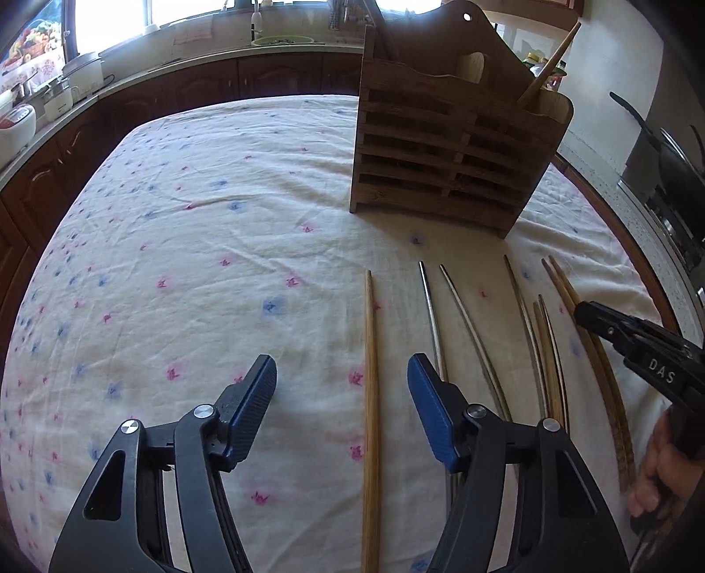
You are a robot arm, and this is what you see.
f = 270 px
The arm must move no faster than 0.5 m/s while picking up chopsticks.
### What's the distance between point (329, 228) and the flowered tablecloth seen at (176, 273)?
4.3 inches.

### Find the distance between point (430, 92) and the camera.
4.7 inches.

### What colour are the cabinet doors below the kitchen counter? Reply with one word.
Brown

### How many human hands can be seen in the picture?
One

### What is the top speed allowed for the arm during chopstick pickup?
0.5 m/s

### Of point (231, 398) and the flowered tablecloth seen at (176, 273), is the latter farther from the camera? (yes/no)
Yes.

### What's the distance from my viewpoint to the wooden utensil holder seen at (445, 163)?
6.3 inches.

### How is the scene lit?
Daylight comes in through bright, washed-out windows at the back of the room.

